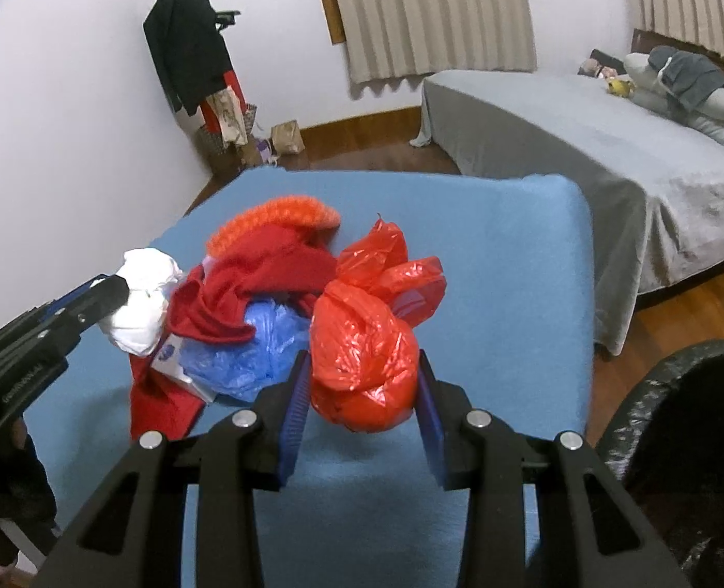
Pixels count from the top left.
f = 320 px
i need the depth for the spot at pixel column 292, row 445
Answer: roughly 0.077 m
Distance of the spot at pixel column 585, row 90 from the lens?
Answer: roughly 1.060 m
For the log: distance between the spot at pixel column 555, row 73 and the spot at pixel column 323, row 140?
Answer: roughly 2.100 m
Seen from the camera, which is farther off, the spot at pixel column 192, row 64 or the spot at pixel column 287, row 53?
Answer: the spot at pixel column 287, row 53
